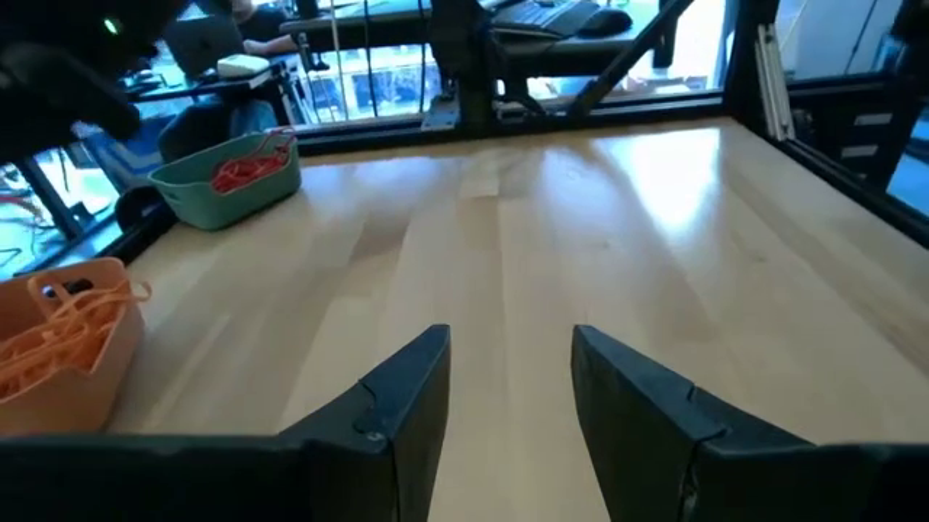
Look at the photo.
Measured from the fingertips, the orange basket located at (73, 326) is 13.9 inches away.
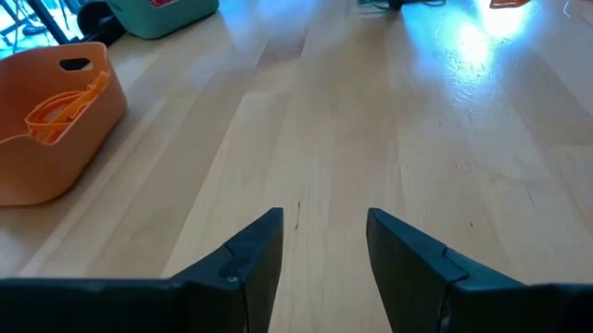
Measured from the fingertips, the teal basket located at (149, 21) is 16.0 inches away.
